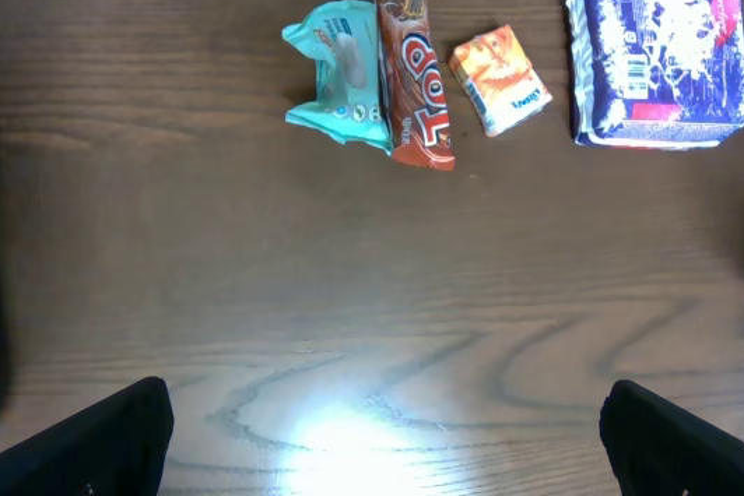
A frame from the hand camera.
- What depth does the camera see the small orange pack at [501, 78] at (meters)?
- Around 0.35 meters.
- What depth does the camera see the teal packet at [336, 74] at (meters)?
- Around 0.33 meters.
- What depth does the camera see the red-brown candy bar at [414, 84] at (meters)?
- Around 0.34 meters.
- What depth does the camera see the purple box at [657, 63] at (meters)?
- Around 0.33 meters.
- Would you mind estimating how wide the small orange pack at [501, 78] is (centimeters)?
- It measures about 5 centimeters.
